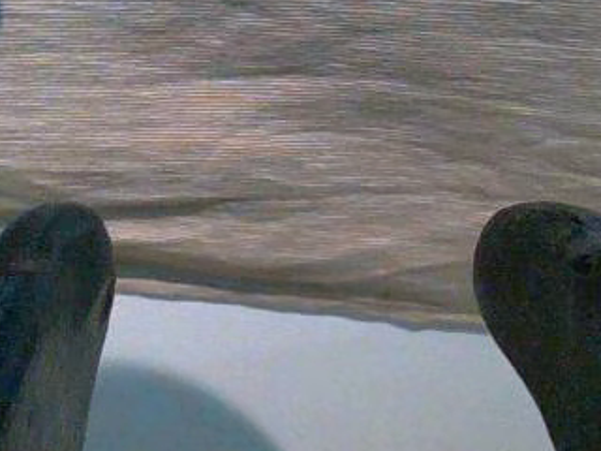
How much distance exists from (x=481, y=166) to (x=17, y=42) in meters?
0.16

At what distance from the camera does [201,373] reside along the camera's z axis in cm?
36.8

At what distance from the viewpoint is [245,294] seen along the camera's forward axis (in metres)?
0.33

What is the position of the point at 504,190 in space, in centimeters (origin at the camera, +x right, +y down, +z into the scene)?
(7.3, -1.3, 27.9)

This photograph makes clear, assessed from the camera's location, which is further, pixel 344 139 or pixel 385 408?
pixel 385 408

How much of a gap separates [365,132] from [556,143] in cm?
6.5

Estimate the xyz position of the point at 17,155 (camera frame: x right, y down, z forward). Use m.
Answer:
(-0.102, -0.025, 0.263)

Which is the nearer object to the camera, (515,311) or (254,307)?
(515,311)

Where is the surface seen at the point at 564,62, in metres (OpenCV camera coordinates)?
(0.083, -0.051, 0.240)

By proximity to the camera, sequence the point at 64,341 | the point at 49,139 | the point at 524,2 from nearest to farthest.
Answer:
the point at 64,341
the point at 524,2
the point at 49,139

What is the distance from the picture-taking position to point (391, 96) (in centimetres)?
25.0

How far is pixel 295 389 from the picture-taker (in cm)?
37.4

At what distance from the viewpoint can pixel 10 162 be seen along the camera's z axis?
0.869 ft

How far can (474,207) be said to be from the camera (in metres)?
0.28

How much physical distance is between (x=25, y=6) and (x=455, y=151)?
0.497ft

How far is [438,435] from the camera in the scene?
0.40 metres

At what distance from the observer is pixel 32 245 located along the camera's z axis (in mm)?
81

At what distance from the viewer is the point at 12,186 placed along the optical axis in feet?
0.90

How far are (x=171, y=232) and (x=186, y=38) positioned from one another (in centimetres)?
8.8

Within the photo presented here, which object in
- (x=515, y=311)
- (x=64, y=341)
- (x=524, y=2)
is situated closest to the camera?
(x=64, y=341)

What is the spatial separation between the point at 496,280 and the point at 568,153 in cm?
17.9

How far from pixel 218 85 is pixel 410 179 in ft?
0.26

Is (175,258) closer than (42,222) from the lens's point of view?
No
